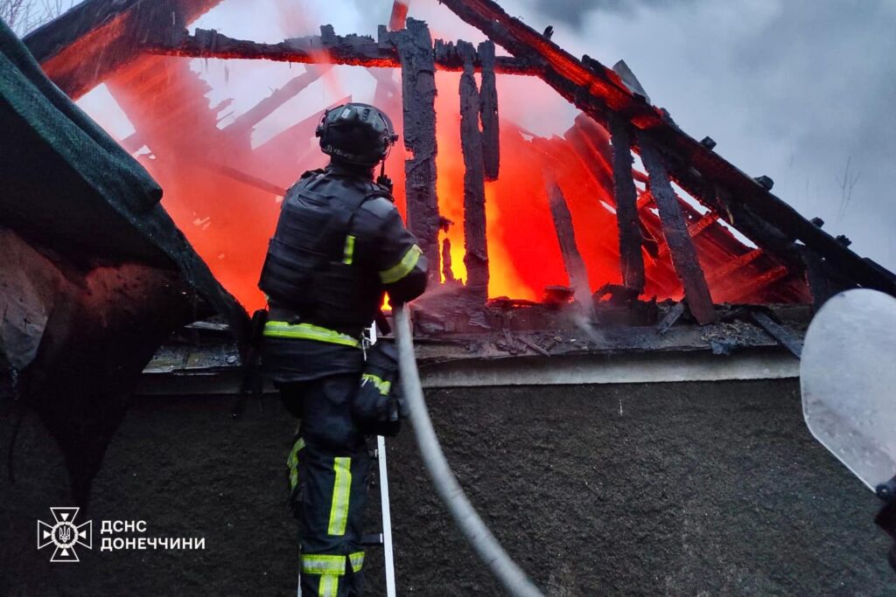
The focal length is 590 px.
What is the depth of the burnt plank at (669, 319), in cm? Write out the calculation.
Endpoints: (684, 301), (658, 333)
True size ≈ 28.7 cm
Size in the image = sqrt((684 - 658)^2 + (333 - 301)^2) = 41 px
Depth = focal length * true size / size in the image = 590 * 28.7 / 41 = 413.0 cm
